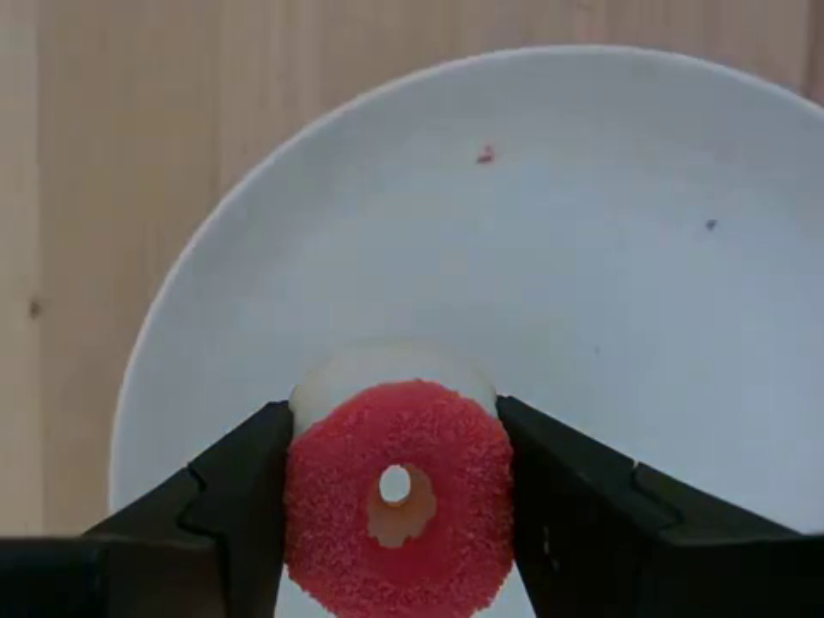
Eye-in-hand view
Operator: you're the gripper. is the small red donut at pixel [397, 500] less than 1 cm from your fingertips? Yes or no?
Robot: no
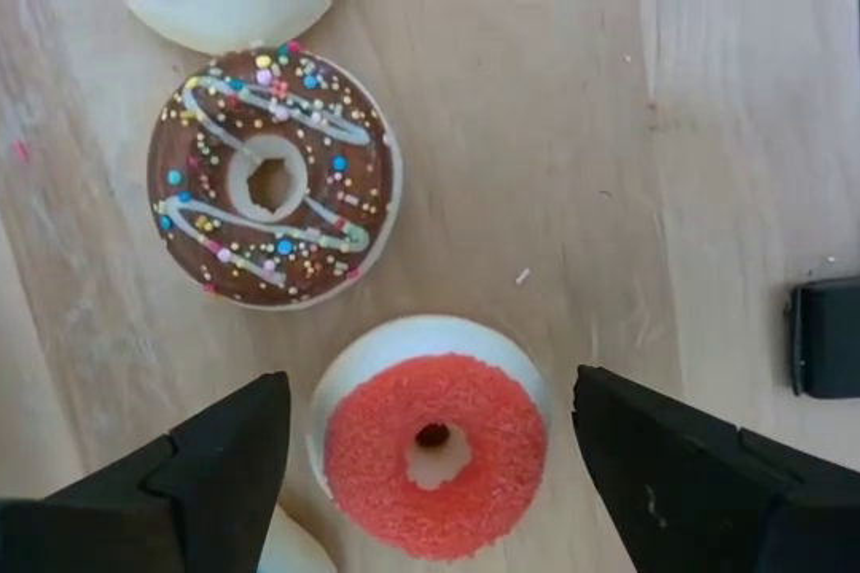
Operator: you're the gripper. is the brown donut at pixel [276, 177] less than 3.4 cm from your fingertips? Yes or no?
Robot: no
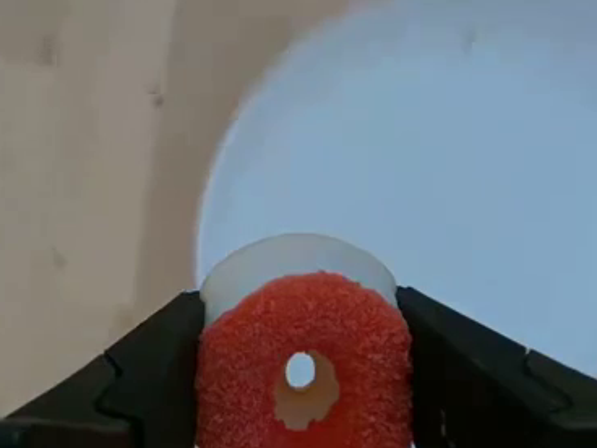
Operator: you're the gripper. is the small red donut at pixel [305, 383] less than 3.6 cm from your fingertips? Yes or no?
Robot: yes
